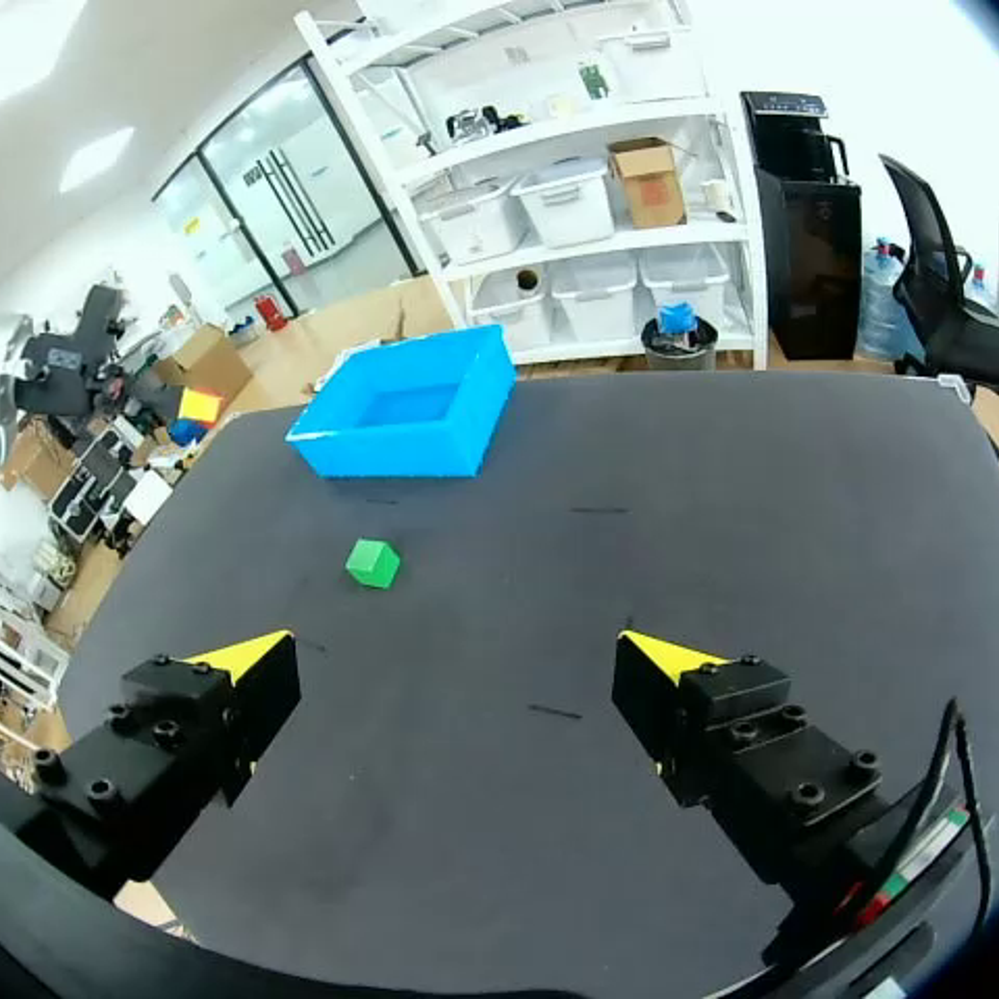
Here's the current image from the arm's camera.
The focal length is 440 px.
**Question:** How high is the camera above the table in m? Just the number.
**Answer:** 0.277

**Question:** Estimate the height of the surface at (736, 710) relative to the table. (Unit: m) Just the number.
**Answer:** 0.192

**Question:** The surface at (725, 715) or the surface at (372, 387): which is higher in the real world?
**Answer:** surface at (725, 715)

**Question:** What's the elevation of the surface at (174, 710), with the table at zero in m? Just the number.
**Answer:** 0.231

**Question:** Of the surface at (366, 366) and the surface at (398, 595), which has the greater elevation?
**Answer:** surface at (366, 366)

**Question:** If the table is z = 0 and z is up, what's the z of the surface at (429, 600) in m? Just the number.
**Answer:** 0.000

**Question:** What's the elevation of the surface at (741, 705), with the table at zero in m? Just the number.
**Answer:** 0.192

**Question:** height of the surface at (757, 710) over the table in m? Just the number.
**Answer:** 0.189

